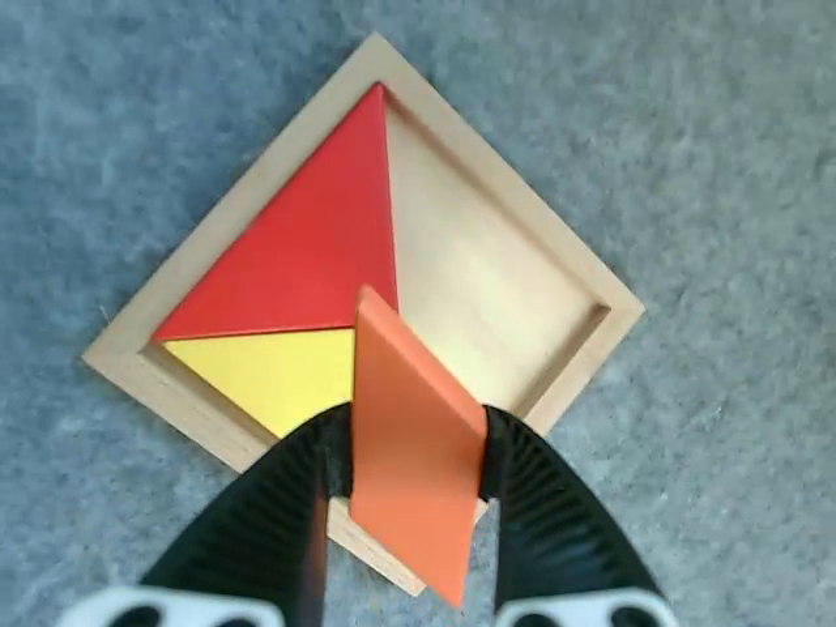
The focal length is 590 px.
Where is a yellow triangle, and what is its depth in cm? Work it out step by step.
Pixel: (282, 378)
Edges: (258, 334), (264, 425)
Size in pixels = √((264 - 258)² + (425 - 334)²) = 91 px
Actual size ≈ 2.7 cm
Distance = focal length × actual size / size in pixels = 590 × 2.7 / 91 = 17.5 cm
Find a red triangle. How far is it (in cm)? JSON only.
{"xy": [291, 274], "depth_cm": 16.4}
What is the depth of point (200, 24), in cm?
16.3
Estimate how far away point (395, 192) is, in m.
0.179
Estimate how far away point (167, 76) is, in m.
0.162
